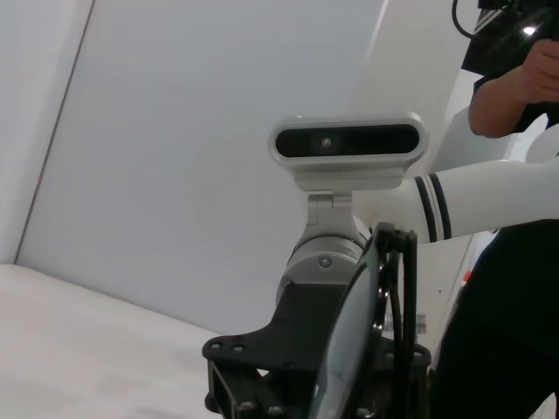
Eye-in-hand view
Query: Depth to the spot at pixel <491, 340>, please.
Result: ~91.6 cm
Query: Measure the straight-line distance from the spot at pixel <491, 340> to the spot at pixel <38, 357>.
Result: ~72.1 cm
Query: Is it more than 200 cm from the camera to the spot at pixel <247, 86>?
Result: no
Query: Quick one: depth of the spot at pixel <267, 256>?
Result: ~75.7 cm
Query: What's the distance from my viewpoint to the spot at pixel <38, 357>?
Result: ~52.5 cm
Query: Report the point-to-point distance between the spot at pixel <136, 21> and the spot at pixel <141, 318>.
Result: ~41.9 cm
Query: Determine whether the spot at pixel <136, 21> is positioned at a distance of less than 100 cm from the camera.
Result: yes
